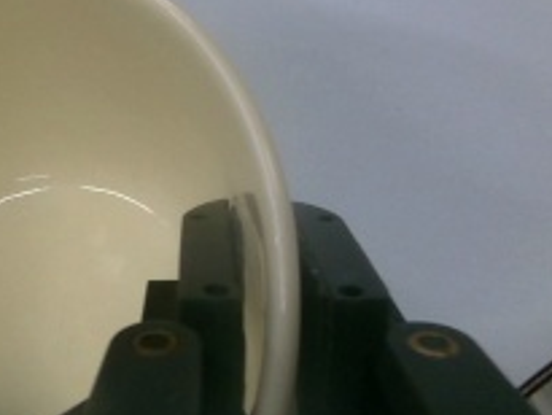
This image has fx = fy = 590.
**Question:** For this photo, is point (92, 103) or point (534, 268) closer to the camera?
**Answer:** point (92, 103)

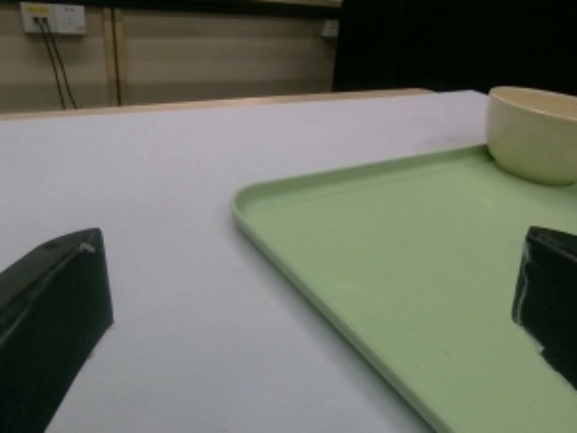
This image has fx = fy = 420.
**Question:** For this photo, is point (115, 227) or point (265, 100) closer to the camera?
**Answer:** point (115, 227)

